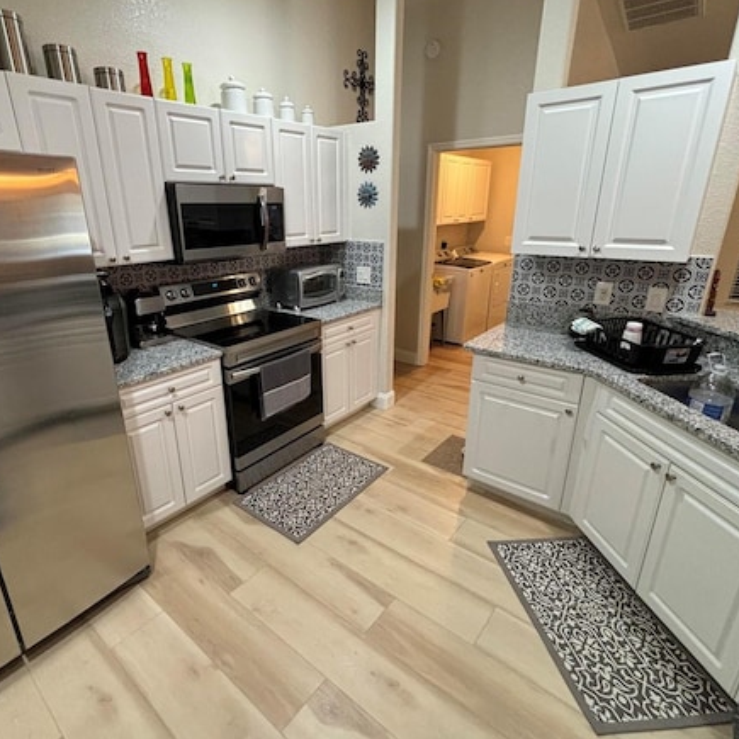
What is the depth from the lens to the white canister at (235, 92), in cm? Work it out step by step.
Opposite edges: (233, 76), (233, 111)
Physical span across the view ≈ 20.0 cm
Span in the image = 111 - 76 = 35 px
Focal length ≈ 420 px
Depth = focal length · physical span / span in the image = 420 · 20.0 / 35 = 240.0 cm
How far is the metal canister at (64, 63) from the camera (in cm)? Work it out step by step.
Opposite edges: (61, 43), (61, 81)
Physical span across the view ≈ 16.4 cm
Span in the image = 81 - 43 = 38 px
Depth = focal length · physical span / span in the image = 420 · 16.4 / 38 = 181.3 cm
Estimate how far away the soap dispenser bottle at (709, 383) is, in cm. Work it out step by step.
Opposite edges: (722, 353), (694, 409)
Physical span across the view ≈ 26.4 cm
Span in the image = √((722 - 694)² + (409 - 353)²) = 63 px
Depth = focal length · physical span / span in the image = 420 · 26.4 / 63 = 176.0 cm
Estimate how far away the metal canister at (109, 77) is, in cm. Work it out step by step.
Opposite edges: (93, 75), (124, 80)
Physical span across the view ≈ 14.8 cm
Span in the image = √((124 - 93)² + (80 - 75)²) = 31 px
Depth = focal length · physical span / span in the image = 420 · 14.8 / 31 = 200.5 cm
